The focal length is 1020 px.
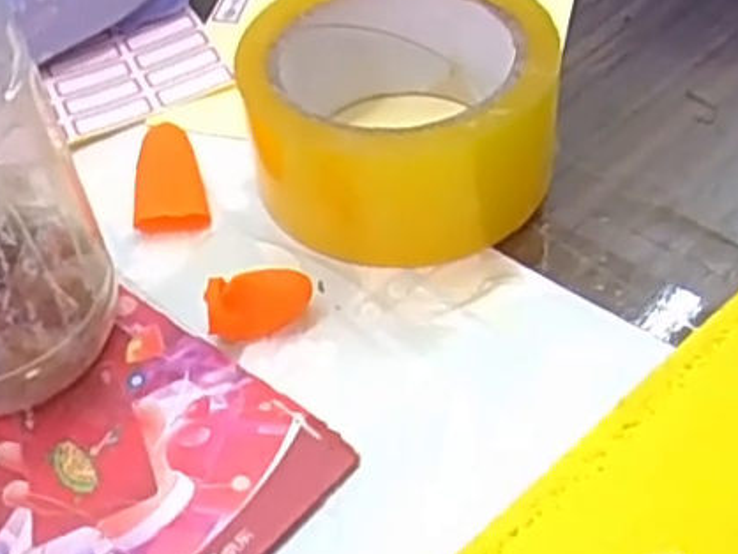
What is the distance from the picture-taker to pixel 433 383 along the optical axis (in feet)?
0.990

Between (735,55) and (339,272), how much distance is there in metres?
0.182

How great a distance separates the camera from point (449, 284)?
32.7 cm

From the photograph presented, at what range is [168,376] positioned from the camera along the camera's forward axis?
30.9 cm

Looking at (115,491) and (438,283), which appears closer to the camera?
(115,491)

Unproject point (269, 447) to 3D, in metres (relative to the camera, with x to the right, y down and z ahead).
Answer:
(-0.028, 0.049, 0.288)

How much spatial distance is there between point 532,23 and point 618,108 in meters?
0.063

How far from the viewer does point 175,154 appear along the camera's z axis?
0.362 meters

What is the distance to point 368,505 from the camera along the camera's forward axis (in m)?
0.276

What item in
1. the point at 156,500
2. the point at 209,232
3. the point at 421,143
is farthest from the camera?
the point at 209,232

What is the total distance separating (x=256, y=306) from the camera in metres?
0.310

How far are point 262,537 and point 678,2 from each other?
28.3 cm

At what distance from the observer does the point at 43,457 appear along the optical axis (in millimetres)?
292

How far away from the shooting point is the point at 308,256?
13.44 inches

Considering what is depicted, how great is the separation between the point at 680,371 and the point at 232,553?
5.03 inches

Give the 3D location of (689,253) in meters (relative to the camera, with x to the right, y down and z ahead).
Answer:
(0.103, -0.008, 0.330)

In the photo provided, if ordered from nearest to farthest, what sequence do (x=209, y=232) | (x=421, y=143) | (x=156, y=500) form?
(x=156, y=500) → (x=421, y=143) → (x=209, y=232)

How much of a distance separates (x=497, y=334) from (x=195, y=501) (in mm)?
104

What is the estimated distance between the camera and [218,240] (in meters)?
0.351

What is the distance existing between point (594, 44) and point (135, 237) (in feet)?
0.638

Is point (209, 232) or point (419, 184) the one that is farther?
point (209, 232)

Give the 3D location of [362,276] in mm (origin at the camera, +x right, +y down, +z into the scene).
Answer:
(-2, 0, 334)

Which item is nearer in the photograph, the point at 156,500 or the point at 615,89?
the point at 156,500
